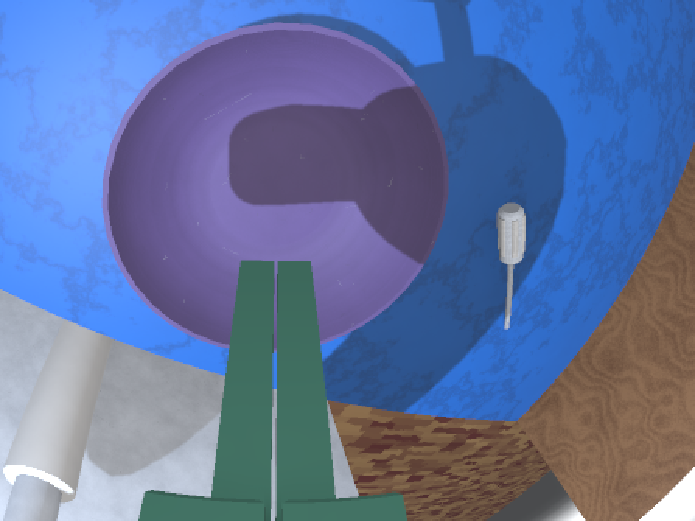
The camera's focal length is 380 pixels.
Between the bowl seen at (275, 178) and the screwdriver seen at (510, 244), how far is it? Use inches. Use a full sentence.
The real-world distance between the screwdriver seen at (510, 244) and the bowl seen at (275, 178) is approximately 7.2 inches.
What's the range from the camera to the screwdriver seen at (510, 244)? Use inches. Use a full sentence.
The screwdriver seen at (510, 244) has a depth from the camera of 10.9 inches.
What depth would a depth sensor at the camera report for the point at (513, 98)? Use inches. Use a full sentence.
Seen from the camera, the point at (513, 98) lies at a depth of 9.3 inches.
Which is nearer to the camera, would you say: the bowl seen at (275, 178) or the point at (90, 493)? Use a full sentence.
Of the bowl seen at (275, 178) and the point at (90, 493), the camera is closer to the bowl seen at (275, 178).
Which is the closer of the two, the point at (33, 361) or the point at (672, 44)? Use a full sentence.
Between the point at (33, 361) and the point at (672, 44), the one that comes first in depth is the point at (672, 44).
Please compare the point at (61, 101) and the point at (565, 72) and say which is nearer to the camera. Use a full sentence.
Checking the point at (61, 101) against the point at (565, 72), the one with less depth is the point at (61, 101).
